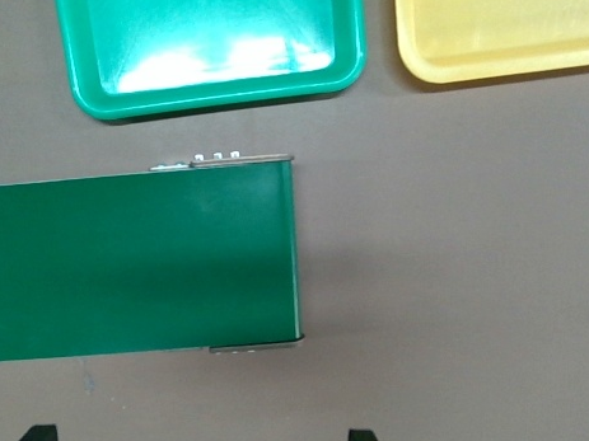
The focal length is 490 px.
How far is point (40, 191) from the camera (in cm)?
39.0
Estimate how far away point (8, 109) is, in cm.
44.8
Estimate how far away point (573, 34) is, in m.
0.426
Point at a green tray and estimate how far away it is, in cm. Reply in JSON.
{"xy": [167, 32], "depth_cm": 43.2}
